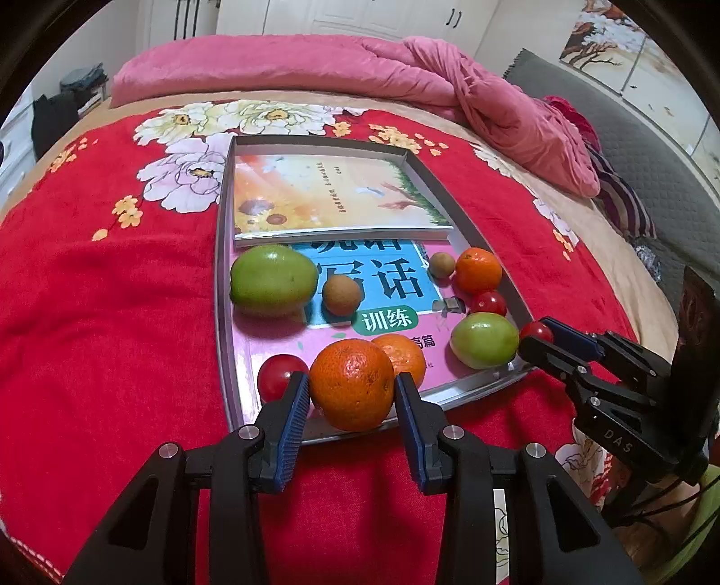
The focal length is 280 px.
(1) Depth of the surface at <318, 341> minus depth of the surface at <217, 440>? Reply in plain English.
Solution: It's 0.048 meters deeper.
(2) How far does the surface at <491, 380> lie from the point of view of this shot? Reply in plain English.
Solution: 0.187 meters or so.
(3) quick check: the surface at <380, 408> or the surface at <130, 356> closer to cam? Reply in plain English.
Solution: The closer one is the surface at <380, 408>.
(4) Camera distance of the surface at <272, 434>? Reply in plain English.
Solution: Maybe 0.079 meters.
(5) From this vantage point, how far off is the surface at <475, 173>? Reply in plain English.
Solution: About 0.377 meters from the camera.
(6) From the surface at <491, 380>, how far is the surface at <217, 440>? Reply in plain English.
Solution: Approximately 0.189 meters.
